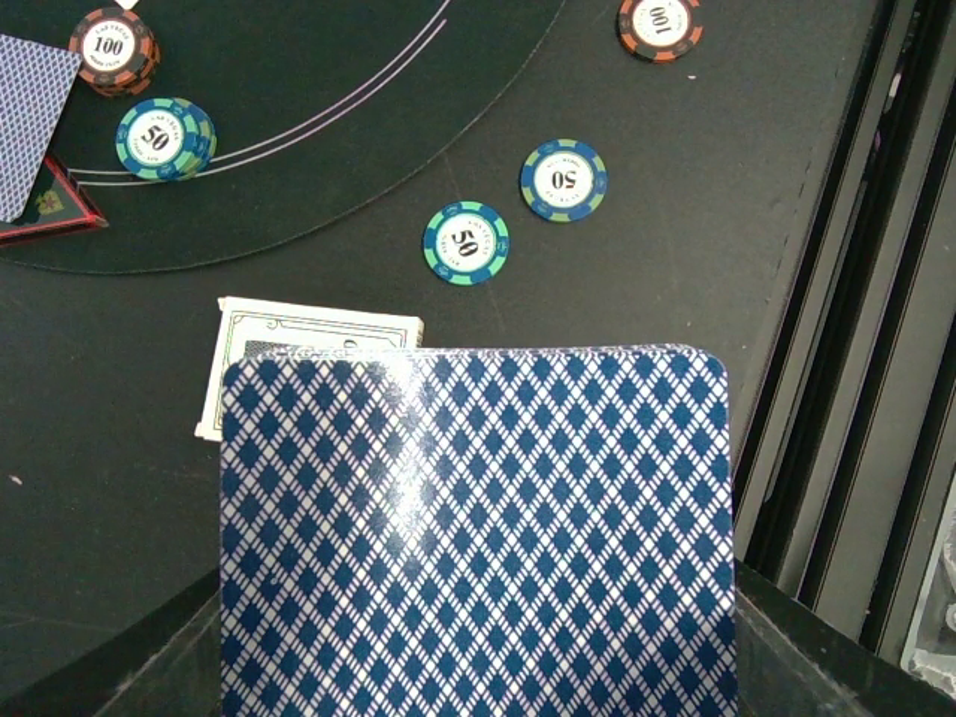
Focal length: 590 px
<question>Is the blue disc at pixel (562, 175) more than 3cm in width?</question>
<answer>yes</answer>
